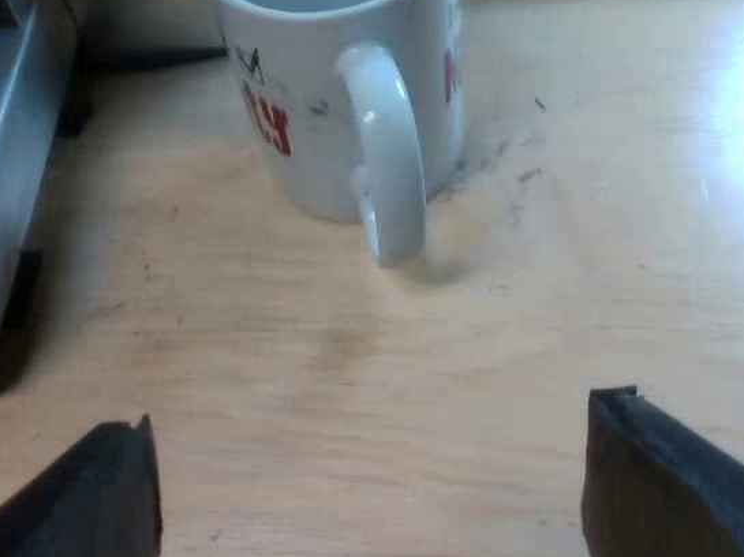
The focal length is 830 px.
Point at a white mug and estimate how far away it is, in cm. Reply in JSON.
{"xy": [340, 26], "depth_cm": 23.6}
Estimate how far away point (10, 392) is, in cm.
29.5
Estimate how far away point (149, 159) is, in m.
0.353
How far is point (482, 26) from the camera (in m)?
0.375
